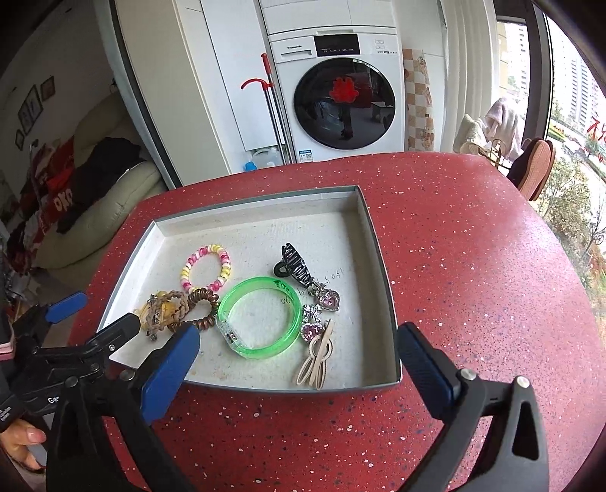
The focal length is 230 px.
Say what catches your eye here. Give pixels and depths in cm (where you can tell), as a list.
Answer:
- beige clip [316,359]: 16.2 cm
- green bangle [257,318]
- pink-yellow bracelet [206,267]
- heart charms [325,303]: 19.0 cm

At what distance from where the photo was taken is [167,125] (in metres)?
0.740

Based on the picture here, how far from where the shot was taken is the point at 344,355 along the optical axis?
0.540 ft

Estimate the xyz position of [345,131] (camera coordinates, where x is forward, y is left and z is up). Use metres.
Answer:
(1.028, -0.245, 0.636)

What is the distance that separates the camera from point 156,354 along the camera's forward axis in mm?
76

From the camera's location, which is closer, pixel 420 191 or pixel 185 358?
pixel 185 358

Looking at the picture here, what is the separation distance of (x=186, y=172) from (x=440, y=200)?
1.009m

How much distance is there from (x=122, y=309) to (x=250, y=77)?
1.116m

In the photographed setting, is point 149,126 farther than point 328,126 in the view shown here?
No

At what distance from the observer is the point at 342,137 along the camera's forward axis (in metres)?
1.052

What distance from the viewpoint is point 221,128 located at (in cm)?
86.3

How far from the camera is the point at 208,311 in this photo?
0.697 feet

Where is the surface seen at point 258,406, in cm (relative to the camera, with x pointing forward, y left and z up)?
(15.1, 3.0, -11.3)

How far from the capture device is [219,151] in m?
0.856

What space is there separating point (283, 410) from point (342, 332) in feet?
0.251

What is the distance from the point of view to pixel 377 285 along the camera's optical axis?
18.9cm

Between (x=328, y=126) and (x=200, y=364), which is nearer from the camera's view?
(x=200, y=364)

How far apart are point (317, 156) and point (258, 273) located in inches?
42.45
